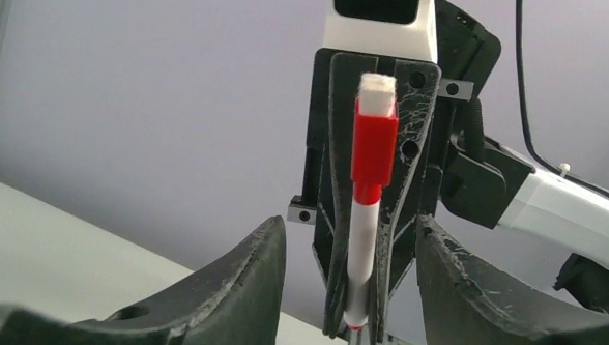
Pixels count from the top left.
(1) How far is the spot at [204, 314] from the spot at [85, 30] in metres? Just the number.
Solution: 0.77
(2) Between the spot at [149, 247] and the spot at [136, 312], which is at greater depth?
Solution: spot at [149, 247]
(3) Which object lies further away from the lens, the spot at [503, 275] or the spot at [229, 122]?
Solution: spot at [229, 122]
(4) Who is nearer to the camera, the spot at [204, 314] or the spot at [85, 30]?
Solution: spot at [204, 314]
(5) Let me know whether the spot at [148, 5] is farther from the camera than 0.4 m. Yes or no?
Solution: Yes.
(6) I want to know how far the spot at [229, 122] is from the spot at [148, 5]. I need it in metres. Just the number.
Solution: 0.21
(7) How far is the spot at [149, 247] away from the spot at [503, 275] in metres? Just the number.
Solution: 0.80
